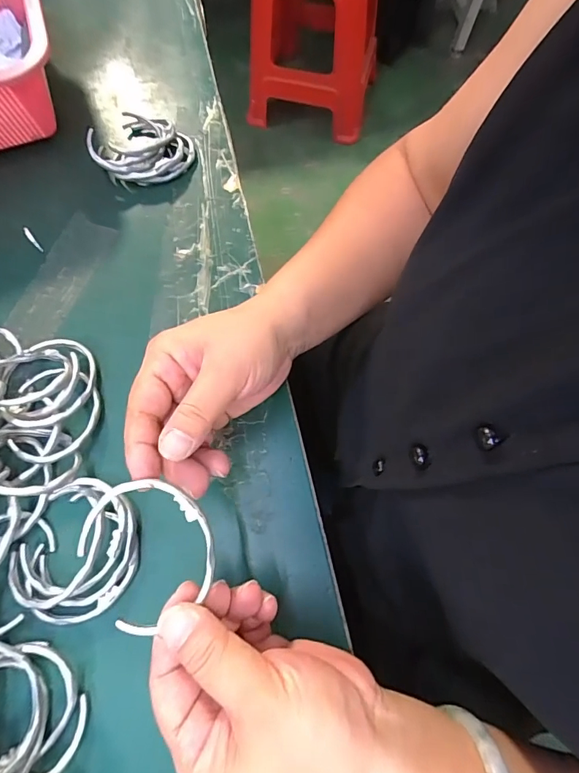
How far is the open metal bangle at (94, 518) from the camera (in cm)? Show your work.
Opposite edges: (146, 479), (146, 637)
Physical size ≈ 7.5 cm
Size in the image = 637 - 479 = 158 px
Focal length ≈ 410 px
Depth = focal length * physical size / size in the image = 410 * 7.5 / 158 = 19.5 cm
